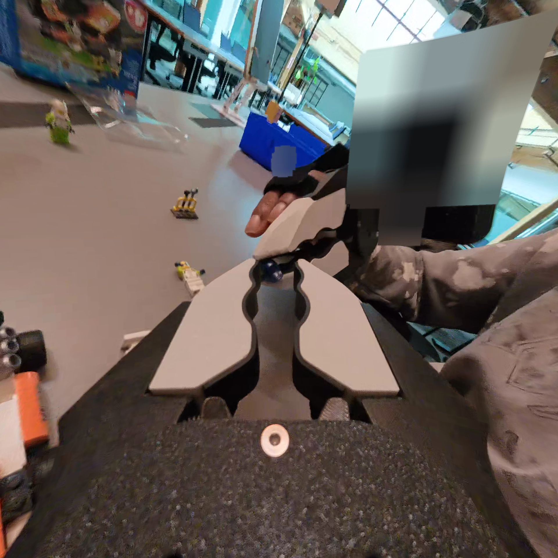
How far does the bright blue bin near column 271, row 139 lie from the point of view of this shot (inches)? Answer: Around 25.9 inches.
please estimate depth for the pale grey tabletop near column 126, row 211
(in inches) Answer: Around 10.1 inches.
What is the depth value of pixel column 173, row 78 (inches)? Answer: Around 146.3 inches.
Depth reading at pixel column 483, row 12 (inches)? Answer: Around 118.5 inches.
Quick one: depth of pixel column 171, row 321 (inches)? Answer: Around 3.3 inches.
